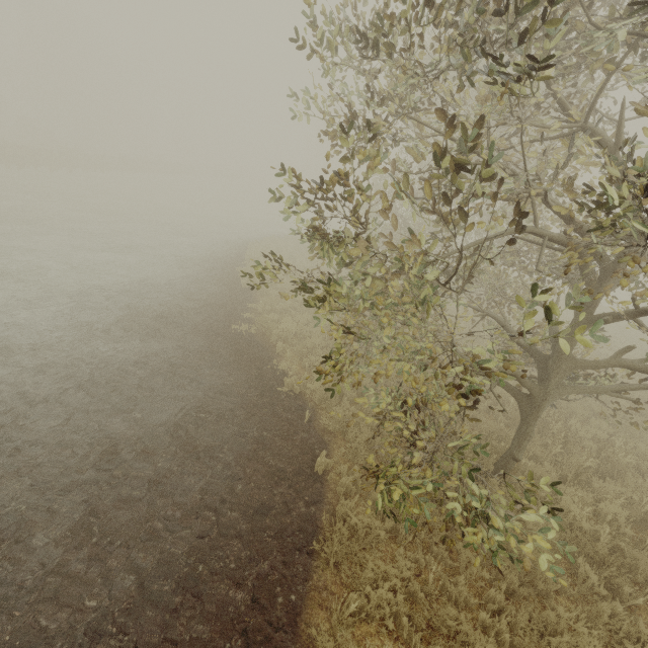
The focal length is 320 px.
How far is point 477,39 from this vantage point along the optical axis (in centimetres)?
243

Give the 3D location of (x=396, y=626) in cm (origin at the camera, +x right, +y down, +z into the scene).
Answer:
(90, 376, 404)

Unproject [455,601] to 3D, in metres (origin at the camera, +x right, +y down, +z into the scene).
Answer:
(1.78, 3.77, 4.39)

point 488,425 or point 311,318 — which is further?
point 311,318

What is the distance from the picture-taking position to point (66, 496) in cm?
461

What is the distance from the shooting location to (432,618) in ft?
12.9

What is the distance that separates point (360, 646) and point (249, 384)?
16.6ft

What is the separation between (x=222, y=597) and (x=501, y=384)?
162 inches

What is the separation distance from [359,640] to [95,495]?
4039 millimetres

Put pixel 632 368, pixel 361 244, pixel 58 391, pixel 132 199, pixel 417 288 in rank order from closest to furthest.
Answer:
pixel 417 288, pixel 361 244, pixel 632 368, pixel 58 391, pixel 132 199

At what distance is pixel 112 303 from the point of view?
32.3 ft

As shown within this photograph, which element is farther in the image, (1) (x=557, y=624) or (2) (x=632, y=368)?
(2) (x=632, y=368)

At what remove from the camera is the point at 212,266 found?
48.1 ft

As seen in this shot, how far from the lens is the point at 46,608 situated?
3535 millimetres

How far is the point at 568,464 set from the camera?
6883mm

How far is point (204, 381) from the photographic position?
7477mm

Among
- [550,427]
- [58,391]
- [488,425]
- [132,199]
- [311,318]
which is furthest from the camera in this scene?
[132,199]

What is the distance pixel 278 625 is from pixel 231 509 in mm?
1593

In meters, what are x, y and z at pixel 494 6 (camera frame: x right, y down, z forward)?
(1.98, -3.69, 3.76)

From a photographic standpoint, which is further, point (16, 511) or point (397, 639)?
point (16, 511)

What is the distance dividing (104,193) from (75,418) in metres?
25.1

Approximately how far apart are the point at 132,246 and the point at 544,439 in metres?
17.0

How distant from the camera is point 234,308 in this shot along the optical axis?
1124 centimetres
